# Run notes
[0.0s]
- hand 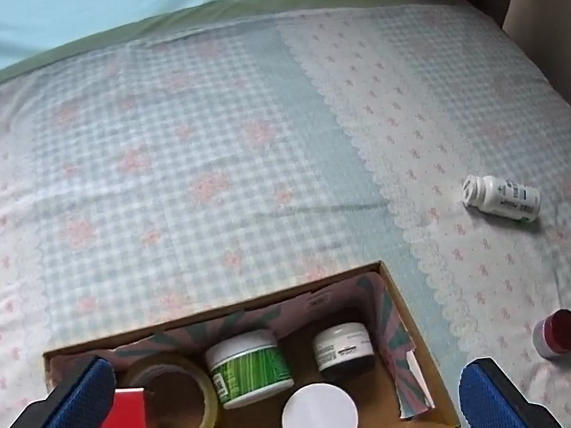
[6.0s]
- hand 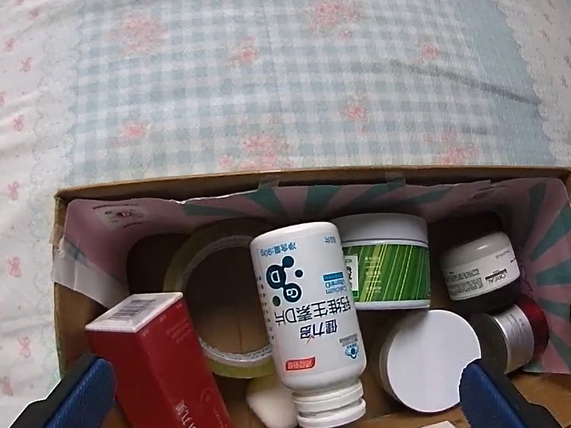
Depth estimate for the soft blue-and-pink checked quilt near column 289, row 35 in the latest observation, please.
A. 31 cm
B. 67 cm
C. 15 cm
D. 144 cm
A.
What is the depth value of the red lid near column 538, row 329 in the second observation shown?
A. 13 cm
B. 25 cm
B.
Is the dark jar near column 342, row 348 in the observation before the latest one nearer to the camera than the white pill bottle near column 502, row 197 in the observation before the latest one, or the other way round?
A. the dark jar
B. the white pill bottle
A.
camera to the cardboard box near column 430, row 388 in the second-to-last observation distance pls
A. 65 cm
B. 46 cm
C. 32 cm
C.
